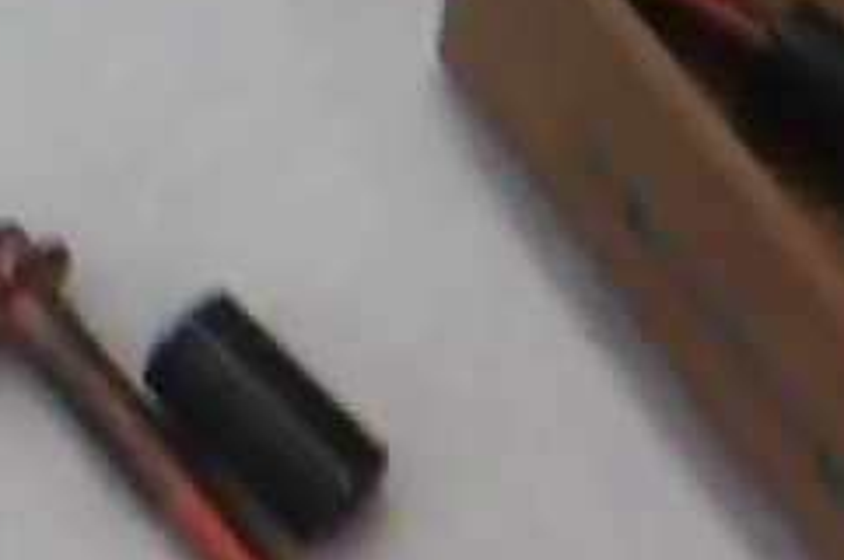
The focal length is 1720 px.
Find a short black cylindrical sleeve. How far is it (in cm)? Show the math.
Location: (267, 414)
Edges: (169, 327), (360, 517)
Size in the image = sqrt((360 - 169)^2 + (517 - 327)^2) = 269 px
Physical size ≈ 3.7 cm
Depth = focal length * physical size / size in the image = 1720 * 3.7 / 269 = 23.7 cm
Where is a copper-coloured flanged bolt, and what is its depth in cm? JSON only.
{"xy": [141, 453], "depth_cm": 23.8}
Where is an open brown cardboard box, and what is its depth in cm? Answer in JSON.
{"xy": [789, 460], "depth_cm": 23.8}
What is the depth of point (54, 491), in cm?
24.6
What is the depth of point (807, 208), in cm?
26.5
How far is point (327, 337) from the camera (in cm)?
25.6
